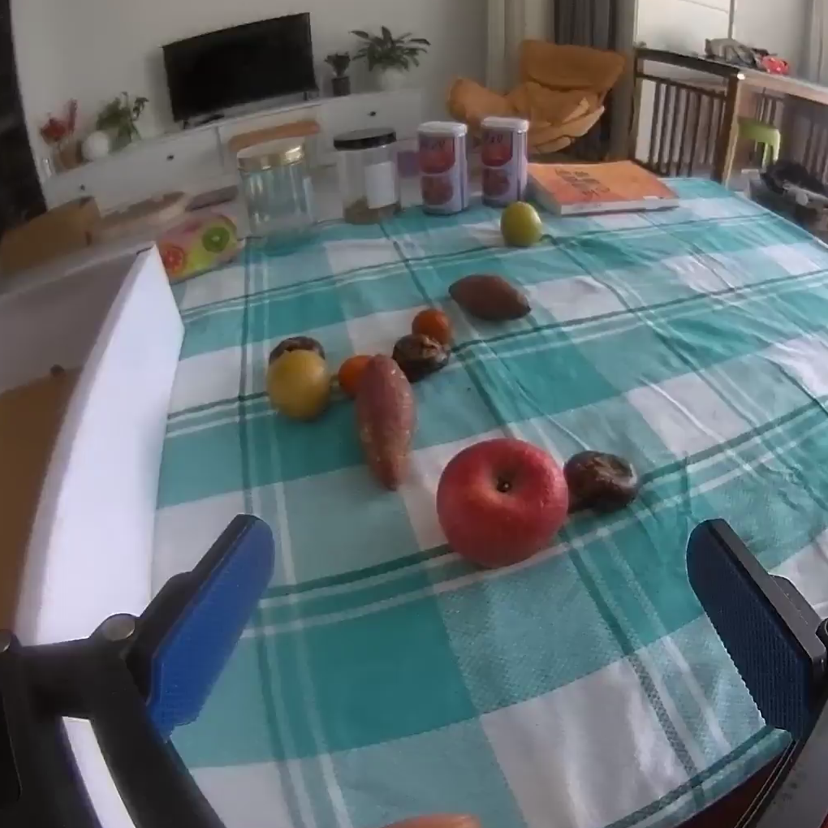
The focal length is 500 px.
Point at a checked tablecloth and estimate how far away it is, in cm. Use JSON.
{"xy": [646, 368], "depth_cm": 39.5}
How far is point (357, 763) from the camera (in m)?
0.175
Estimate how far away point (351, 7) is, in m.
2.210
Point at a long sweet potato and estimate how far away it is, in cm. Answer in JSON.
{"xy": [385, 429], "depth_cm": 30.7}
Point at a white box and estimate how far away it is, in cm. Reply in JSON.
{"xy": [110, 408], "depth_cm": 24.5}
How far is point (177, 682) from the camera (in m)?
0.060
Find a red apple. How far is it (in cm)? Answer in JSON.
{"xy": [502, 502], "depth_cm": 23.5}
